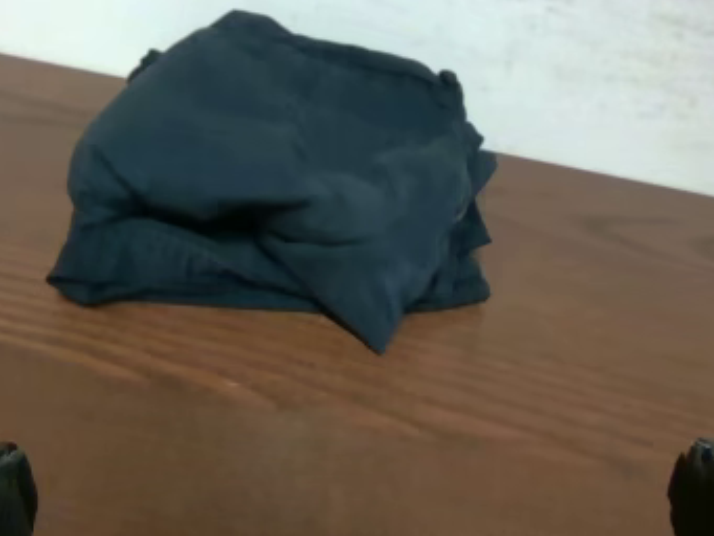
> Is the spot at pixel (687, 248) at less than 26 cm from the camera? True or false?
False.
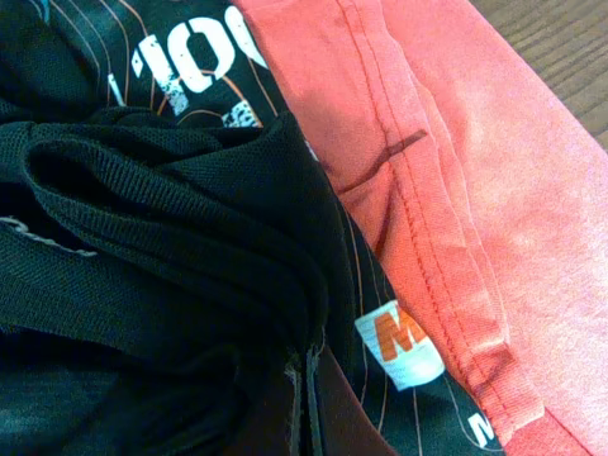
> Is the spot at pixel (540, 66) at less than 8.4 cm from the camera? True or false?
False.
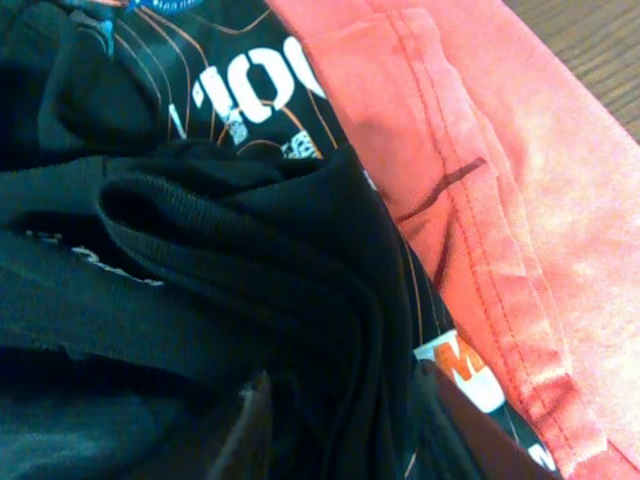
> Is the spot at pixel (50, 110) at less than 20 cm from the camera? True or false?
True.
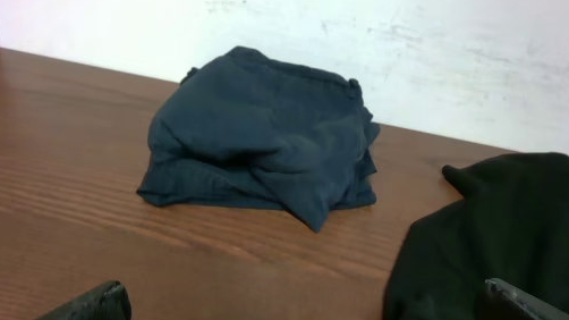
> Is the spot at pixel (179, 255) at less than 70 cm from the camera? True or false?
True.
